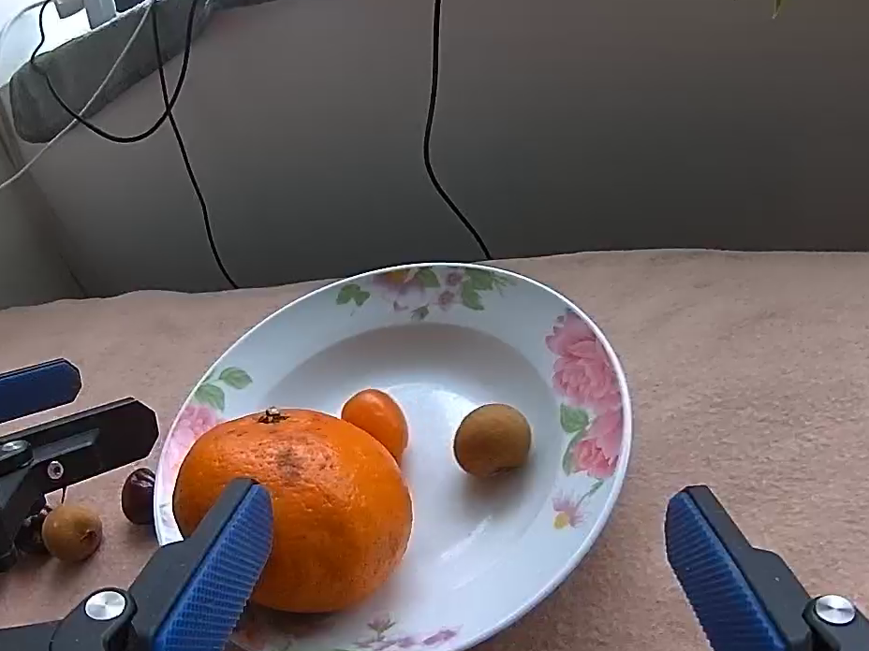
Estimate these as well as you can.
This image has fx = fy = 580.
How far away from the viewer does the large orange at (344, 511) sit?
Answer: Roughly 6 inches from the viewpoint.
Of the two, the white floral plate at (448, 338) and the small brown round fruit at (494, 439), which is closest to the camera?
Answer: The small brown round fruit, by the look of it.
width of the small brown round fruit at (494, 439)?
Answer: Approximately 1 inch.
